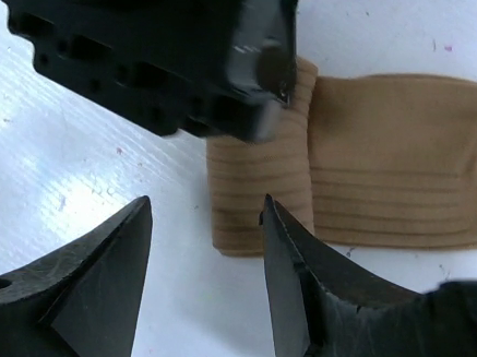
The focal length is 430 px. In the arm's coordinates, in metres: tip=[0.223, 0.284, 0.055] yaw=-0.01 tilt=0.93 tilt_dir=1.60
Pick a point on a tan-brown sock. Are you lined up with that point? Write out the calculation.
Tan-brown sock: at (245, 170)
Spot straight below the gripper: (212, 205)
Error right in the picture: about 0.014 m
Error up in the picture: about 0.014 m
Picture right, in the arm's axes = (cos(yaw), sin(yaw)) = (cos(-0.01), sin(-0.01)) = (1.000, -0.010)
Picture up, in the arm's axes = (-sin(yaw), cos(yaw)) = (0.010, 1.000)
Move = error right * picture right + error up * picture up = 0.014 * (1.000, -0.010) + 0.014 * (0.010, 1.000) = (0.014, 0.014) m
Target = tip + move = (0.223, 0.284) + (0.014, 0.014) = (0.237, 0.298) m
Distance to move = sqrt(0.014^2 + 0.014^2) = 0.01980 m
Lined up (within 0.02 m)? 0.01980 < 0.02, so yes
